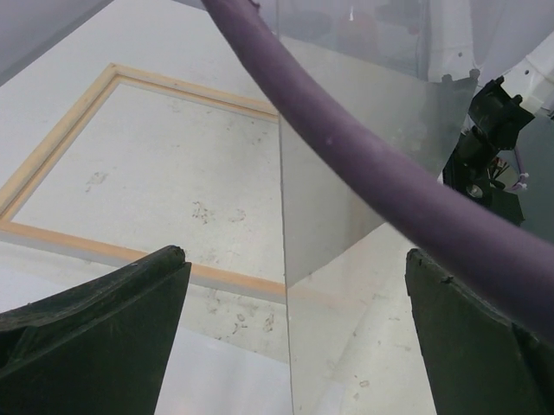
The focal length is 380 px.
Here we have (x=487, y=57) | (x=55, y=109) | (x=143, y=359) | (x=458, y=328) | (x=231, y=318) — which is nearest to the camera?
(x=458, y=328)

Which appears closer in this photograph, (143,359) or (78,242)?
(143,359)

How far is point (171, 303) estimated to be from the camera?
0.441ft

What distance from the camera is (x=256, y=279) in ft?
1.49

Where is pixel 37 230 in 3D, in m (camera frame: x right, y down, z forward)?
(-0.268, 0.026, 0.440)

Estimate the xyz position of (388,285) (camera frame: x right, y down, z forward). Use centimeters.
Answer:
(14.6, 10.2, 47.8)

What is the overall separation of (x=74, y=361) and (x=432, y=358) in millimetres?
96

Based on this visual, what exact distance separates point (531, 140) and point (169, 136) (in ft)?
2.35

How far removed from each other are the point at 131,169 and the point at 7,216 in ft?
0.48

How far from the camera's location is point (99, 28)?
0.72 meters

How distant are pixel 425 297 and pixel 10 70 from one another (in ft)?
2.35

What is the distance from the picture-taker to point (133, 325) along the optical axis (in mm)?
107

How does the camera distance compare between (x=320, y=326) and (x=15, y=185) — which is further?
(x=15, y=185)

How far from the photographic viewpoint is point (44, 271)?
420mm

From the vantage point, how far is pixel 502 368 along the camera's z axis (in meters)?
0.07

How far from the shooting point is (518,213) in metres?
0.59

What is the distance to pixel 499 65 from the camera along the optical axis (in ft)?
2.66

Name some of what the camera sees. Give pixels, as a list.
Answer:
- purple cable (427, 199)
